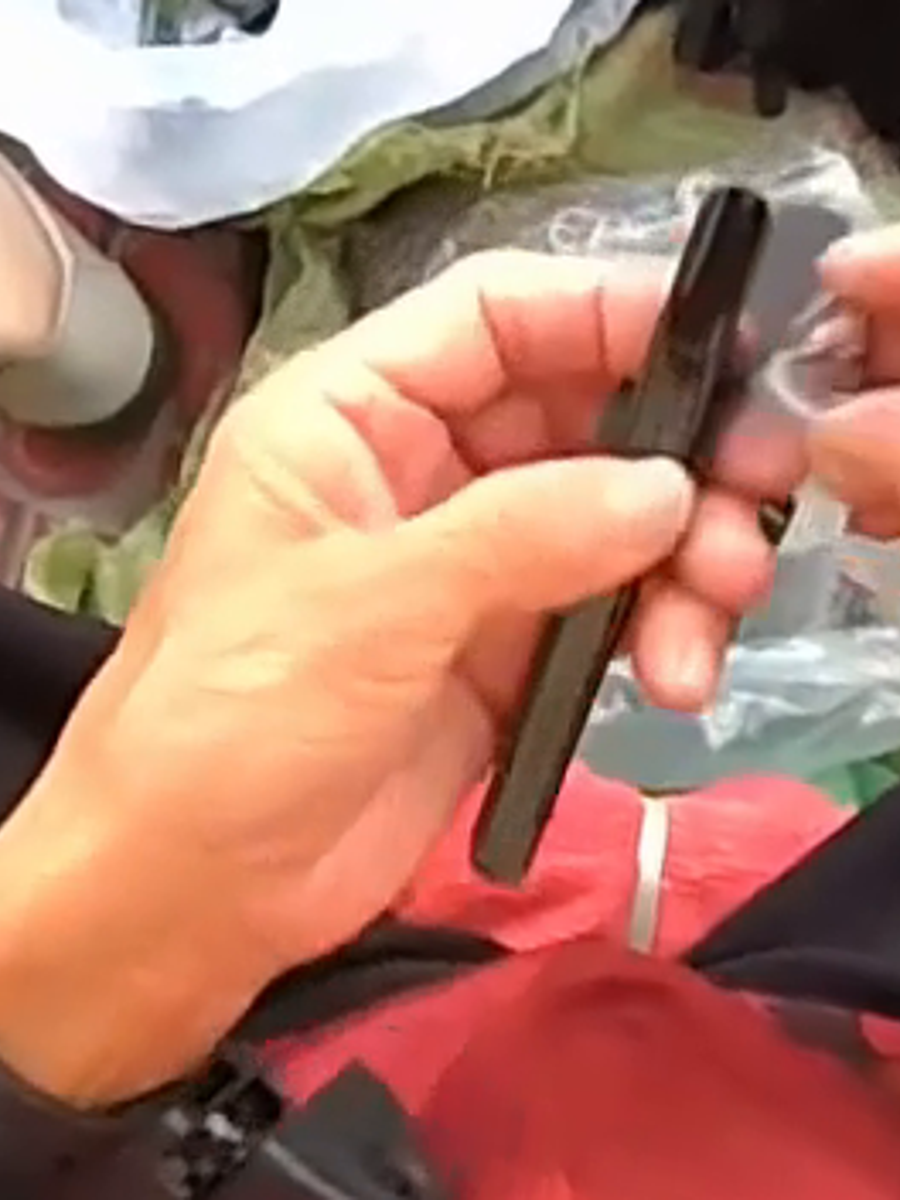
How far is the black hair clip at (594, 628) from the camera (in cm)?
29.5
